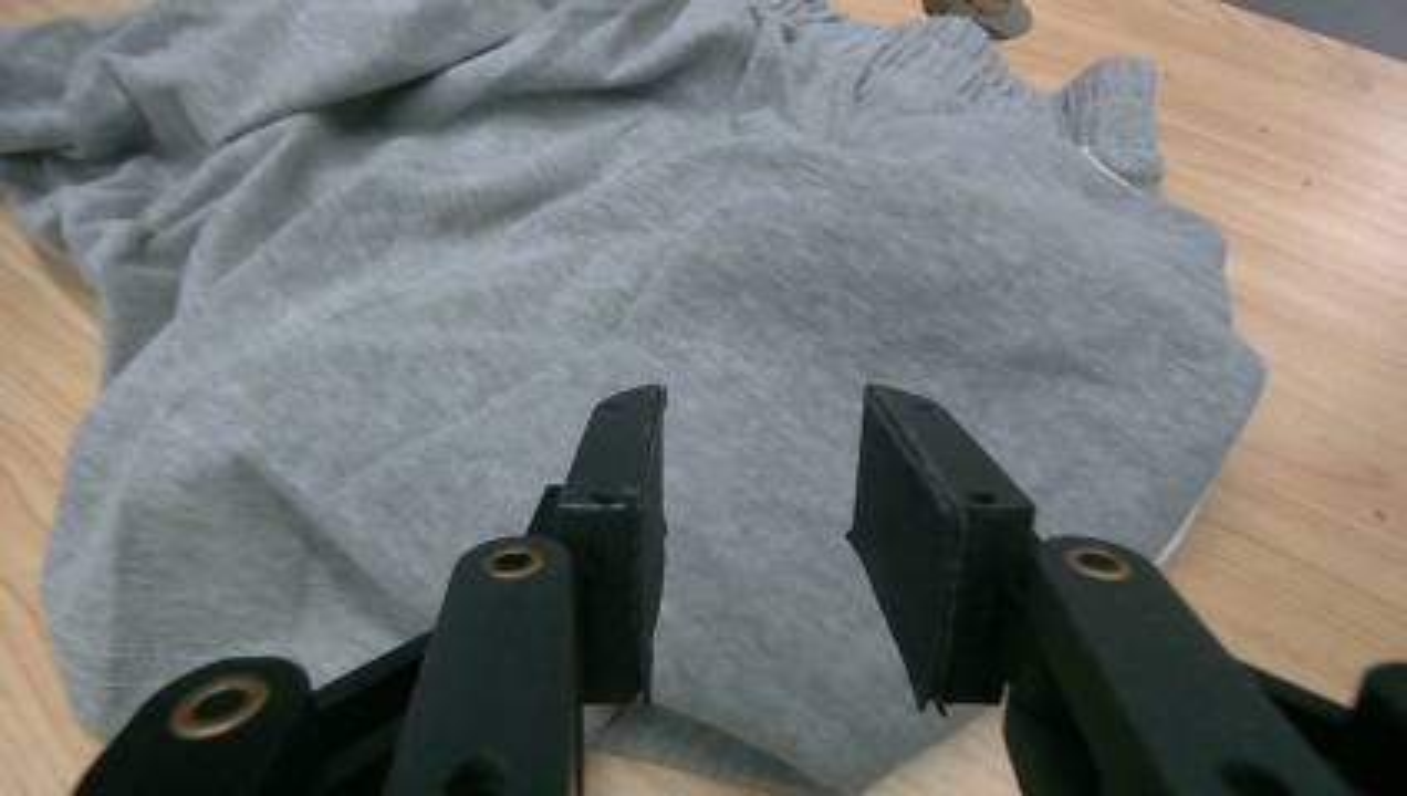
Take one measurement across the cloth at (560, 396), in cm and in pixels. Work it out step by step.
Physical size ≈ 25.9 cm
Opposite edges: (101, 396), (1256, 396)
Size in the image = 1256 - 101 = 1155 px
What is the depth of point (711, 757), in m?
0.147
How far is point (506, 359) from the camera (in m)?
0.175
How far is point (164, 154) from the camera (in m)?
0.220
